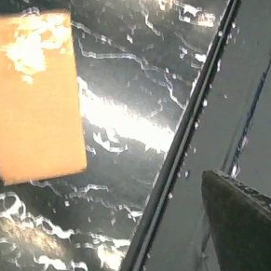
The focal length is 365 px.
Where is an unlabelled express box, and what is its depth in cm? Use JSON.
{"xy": [32, 97], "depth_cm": 20.4}
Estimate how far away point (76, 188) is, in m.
0.391
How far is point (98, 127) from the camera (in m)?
0.397
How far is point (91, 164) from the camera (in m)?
0.395
